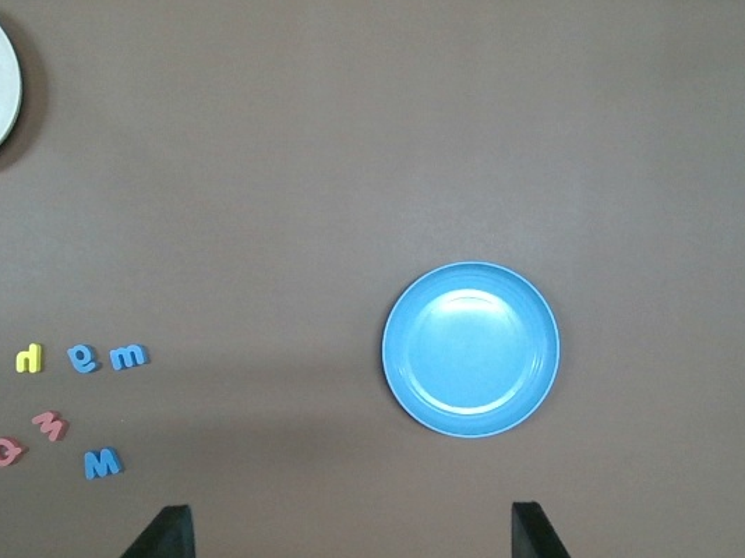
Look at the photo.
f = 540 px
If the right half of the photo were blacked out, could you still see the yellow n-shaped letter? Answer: Yes
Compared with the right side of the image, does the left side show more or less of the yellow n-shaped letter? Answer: More
